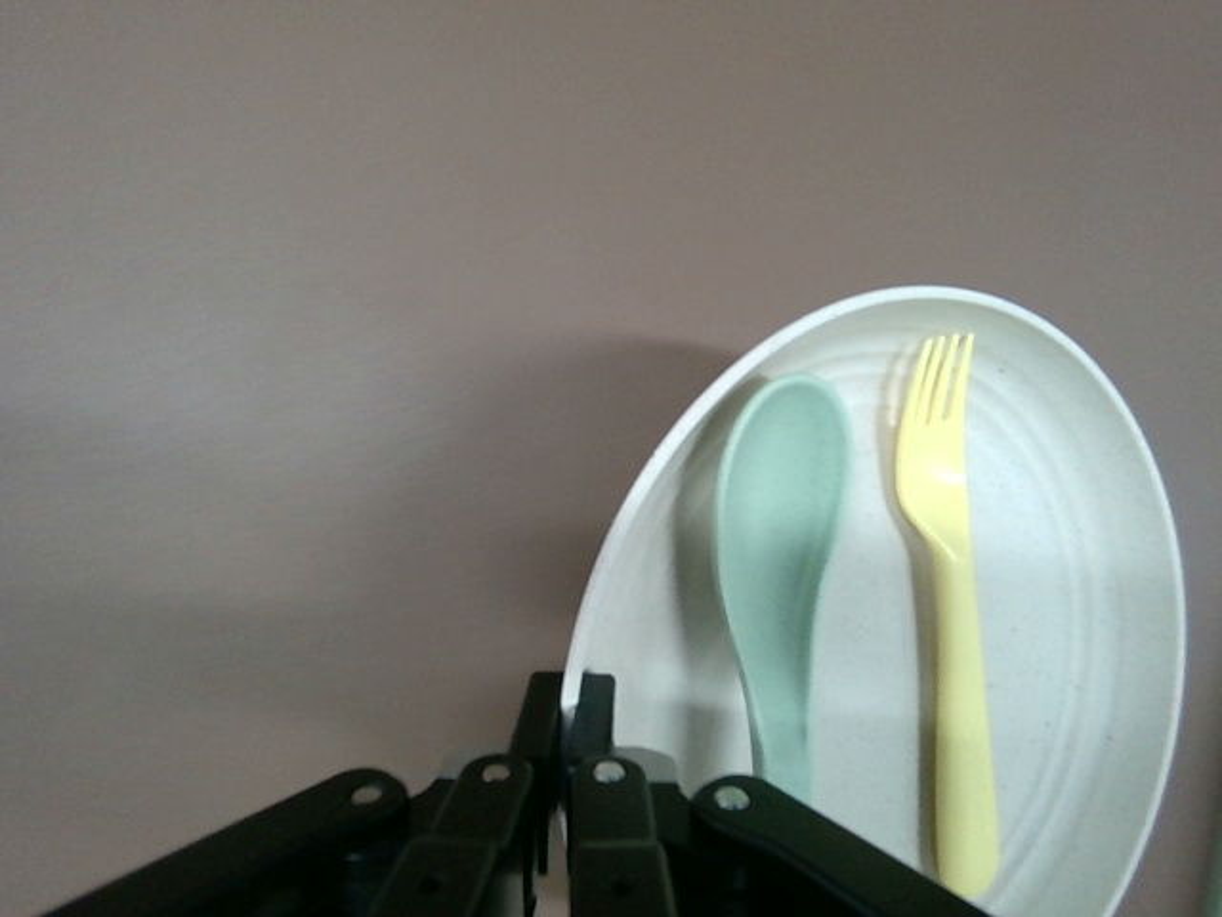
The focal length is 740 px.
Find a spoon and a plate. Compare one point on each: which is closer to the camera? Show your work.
Spoon: pixel (783, 476), depth ~ 17.0 cm
Plate: pixel (1079, 581), depth ~ 20.8 cm
Depths: 17.0 < 20.8
Closer to the camera: spoon
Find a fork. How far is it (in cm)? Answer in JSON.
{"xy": [930, 467], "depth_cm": 18.7}
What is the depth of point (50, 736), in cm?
24.3
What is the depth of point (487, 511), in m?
0.262
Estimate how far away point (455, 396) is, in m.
0.262
